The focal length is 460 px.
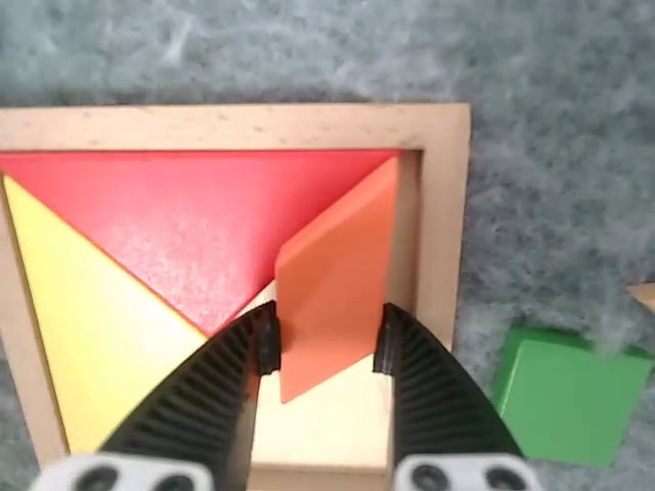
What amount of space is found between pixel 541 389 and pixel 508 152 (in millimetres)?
62

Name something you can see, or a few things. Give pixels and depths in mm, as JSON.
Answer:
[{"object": "wooden tray", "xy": [235, 129], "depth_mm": 102}, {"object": "green square", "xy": [567, 399], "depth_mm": 121}, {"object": "yellow triangle", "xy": [93, 328], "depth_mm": 122}, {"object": "red triangle", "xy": [183, 215], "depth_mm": 109}]

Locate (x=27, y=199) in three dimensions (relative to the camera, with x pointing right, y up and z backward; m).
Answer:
(-0.073, 0.011, -0.109)

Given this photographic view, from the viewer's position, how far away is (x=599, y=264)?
0.116 metres

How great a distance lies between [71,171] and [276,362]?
0.064 metres

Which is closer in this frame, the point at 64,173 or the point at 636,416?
the point at 64,173

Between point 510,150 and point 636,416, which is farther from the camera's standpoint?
point 636,416

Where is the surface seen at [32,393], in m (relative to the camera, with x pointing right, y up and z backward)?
(-0.086, -0.042, -0.130)

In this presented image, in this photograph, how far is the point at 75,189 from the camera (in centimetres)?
10.7

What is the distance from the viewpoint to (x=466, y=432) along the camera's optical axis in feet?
0.274

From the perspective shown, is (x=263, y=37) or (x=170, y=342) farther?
(x=170, y=342)

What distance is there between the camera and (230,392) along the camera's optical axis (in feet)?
0.298

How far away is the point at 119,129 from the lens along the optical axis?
0.336 ft

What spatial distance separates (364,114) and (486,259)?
1.89 inches

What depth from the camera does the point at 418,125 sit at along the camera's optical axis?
100 mm

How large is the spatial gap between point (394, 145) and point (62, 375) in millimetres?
110

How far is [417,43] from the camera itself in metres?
0.100

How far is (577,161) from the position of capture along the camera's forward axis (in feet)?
0.350
